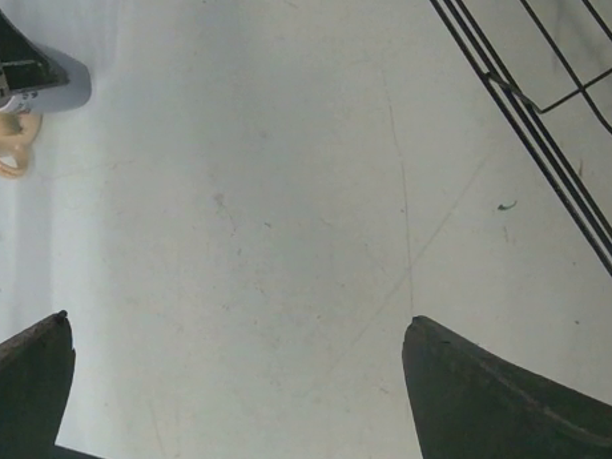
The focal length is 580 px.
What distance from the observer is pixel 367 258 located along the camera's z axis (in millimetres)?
450

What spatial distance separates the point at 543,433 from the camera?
0.274ft

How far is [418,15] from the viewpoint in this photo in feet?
1.44

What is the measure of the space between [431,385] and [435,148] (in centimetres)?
32.2

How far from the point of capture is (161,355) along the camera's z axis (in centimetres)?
53.9

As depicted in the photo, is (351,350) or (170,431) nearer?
(351,350)

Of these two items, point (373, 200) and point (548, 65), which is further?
point (373, 200)

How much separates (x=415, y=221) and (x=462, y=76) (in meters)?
0.11

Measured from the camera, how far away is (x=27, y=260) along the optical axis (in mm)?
634

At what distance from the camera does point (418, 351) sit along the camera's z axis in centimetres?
13.8

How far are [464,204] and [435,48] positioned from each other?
0.376 ft

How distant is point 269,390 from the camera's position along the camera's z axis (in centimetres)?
48.5

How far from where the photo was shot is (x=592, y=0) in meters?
0.39

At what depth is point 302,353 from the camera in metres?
0.47

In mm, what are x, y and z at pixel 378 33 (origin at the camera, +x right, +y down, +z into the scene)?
(53, -148, 451)

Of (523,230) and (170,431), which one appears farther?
(170,431)

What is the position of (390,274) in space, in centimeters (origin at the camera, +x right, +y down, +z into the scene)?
(6.2, 3.5, 44.2)

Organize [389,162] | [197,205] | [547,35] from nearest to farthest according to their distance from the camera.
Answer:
[547,35] < [389,162] < [197,205]

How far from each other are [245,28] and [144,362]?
0.33 metres

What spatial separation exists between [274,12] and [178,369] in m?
0.33

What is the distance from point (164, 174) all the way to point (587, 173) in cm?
35.1

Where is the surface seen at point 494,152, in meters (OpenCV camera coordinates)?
(0.127, -0.052, 0.412)

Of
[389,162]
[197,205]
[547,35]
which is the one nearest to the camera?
[547,35]
